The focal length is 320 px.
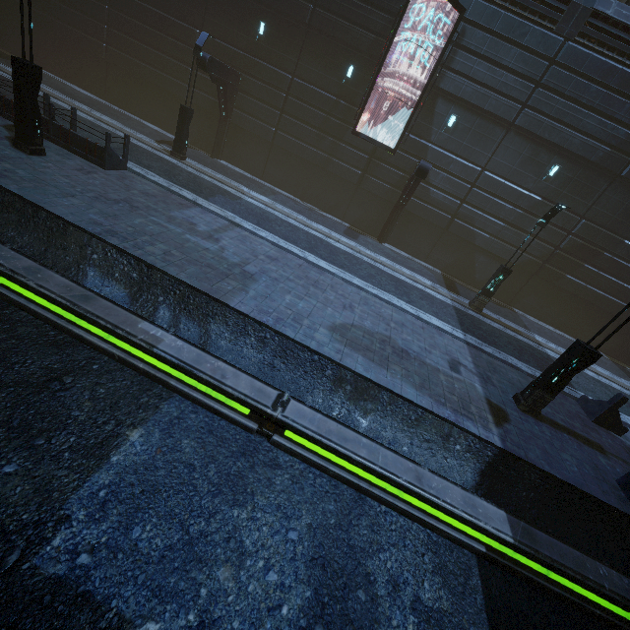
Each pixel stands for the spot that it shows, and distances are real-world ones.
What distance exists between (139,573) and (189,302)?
525 cm

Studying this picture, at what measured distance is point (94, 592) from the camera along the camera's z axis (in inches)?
147

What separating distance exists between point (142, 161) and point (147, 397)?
1228 cm

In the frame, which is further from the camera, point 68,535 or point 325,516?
point 325,516

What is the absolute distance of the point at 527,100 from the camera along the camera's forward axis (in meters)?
16.1

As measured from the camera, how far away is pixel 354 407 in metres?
7.51

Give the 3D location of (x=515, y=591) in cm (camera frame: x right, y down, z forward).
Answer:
(373, 514, 587)

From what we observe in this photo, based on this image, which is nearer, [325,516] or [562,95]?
[325,516]

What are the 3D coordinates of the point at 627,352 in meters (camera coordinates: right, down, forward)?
(19.52, 2.37, 19.67)

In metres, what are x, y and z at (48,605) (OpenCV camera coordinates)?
(-2.97, 3.25, 3.52)

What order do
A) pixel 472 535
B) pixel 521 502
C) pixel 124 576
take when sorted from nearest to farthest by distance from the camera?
pixel 124 576 < pixel 472 535 < pixel 521 502

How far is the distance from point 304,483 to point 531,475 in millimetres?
5558

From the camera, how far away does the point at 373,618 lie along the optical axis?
4637 millimetres

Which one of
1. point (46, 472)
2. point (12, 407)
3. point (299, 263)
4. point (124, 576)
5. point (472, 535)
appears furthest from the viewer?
point (299, 263)

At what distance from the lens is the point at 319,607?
4.48 meters

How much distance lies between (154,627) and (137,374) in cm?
402

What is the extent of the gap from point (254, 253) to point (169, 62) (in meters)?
17.1

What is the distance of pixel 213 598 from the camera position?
13.5 feet

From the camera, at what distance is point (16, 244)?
7.66 metres

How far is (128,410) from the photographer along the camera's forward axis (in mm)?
5688

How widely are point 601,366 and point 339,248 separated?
15734 mm

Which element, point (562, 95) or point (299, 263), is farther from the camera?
point (562, 95)

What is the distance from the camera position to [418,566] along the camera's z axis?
5.52 meters
